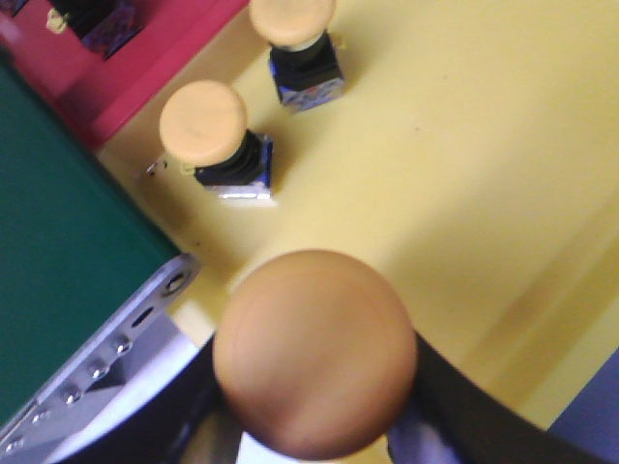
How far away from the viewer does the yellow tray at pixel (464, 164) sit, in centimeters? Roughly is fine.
Approximately 26 cm

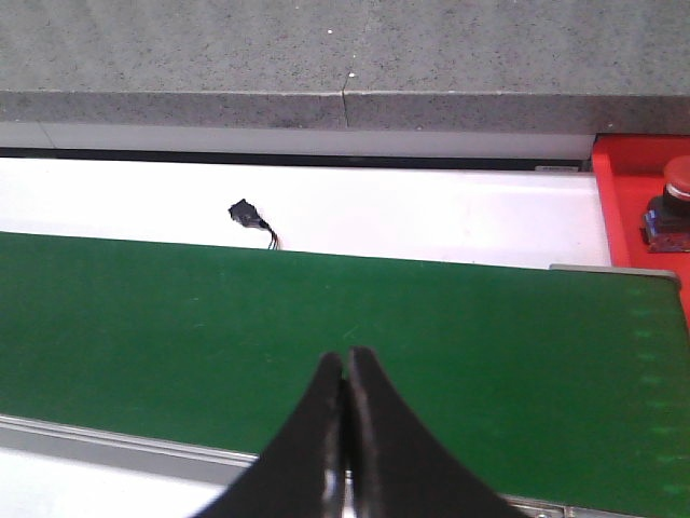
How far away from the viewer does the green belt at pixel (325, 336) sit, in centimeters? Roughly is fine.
Approximately 34 cm

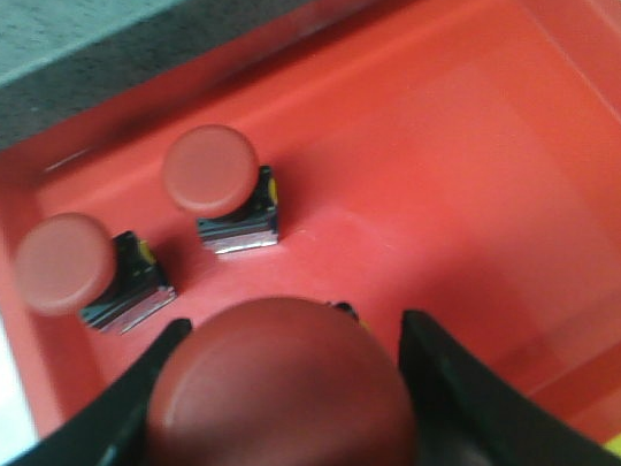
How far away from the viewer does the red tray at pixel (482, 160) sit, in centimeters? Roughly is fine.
Approximately 29 cm

